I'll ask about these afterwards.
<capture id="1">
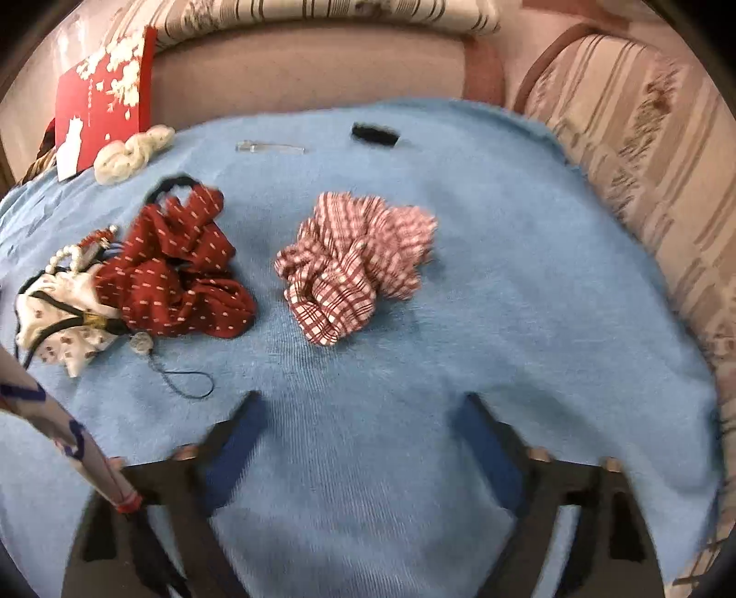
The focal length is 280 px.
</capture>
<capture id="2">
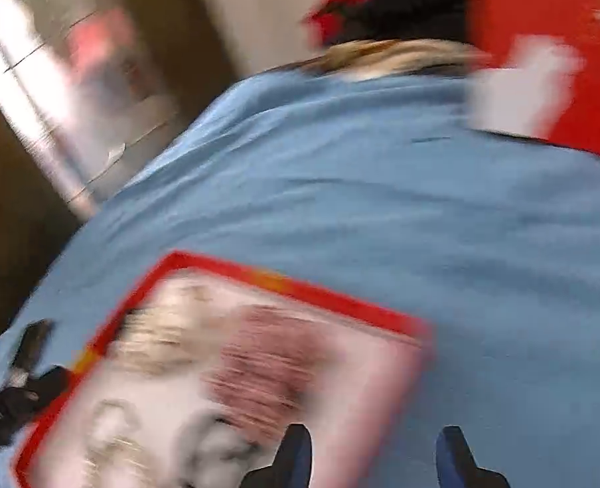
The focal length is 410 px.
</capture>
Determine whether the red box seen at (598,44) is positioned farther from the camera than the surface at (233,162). no
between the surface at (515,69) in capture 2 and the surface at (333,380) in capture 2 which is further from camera the surface at (515,69) in capture 2
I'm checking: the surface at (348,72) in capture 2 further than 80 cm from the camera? no
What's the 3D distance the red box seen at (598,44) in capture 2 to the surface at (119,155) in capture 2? ~99.1 cm
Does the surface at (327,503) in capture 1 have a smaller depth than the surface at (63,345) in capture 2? yes
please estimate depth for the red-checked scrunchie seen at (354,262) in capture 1 ~11.0 cm
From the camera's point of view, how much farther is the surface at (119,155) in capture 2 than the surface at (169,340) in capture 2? ~68.7 cm
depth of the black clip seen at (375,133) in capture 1 ~23.1 cm
